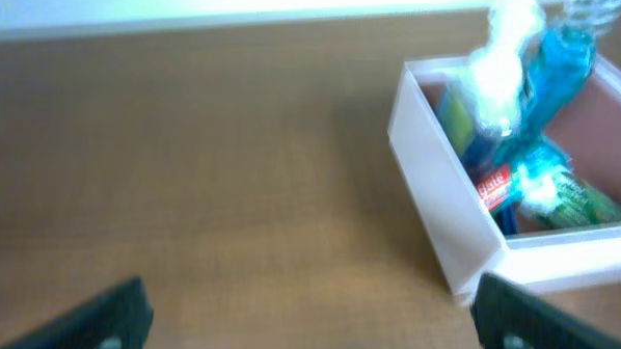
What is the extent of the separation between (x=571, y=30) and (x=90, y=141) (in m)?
0.47

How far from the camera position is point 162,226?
309mm

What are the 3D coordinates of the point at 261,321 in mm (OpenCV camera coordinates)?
(-38, 112, 257)

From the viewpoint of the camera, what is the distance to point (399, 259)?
0.29 m

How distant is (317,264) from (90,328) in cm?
22.6

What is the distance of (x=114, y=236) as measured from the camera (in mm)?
303

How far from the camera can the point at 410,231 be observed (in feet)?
1.00

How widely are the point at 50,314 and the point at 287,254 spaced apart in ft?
0.62

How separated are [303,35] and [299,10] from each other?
0.271ft

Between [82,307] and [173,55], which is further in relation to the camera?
[173,55]

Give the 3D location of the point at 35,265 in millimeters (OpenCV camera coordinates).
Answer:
(-233, 77, 285)

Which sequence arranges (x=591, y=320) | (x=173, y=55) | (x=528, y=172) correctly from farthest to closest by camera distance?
(x=173, y=55), (x=528, y=172), (x=591, y=320)

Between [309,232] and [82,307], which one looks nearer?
[82,307]

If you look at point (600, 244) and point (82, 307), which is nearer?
point (82, 307)

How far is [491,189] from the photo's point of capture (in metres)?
0.30

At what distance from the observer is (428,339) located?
0.816ft

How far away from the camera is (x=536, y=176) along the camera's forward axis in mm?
305

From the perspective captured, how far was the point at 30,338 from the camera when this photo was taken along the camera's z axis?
63mm

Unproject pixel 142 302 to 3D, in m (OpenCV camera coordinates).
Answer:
(-0.046, 0.035, 0.092)

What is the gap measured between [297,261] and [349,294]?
51 mm

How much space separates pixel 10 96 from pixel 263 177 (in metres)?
0.36

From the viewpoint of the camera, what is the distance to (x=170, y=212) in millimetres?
319

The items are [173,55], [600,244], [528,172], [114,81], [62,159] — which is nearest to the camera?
[600,244]
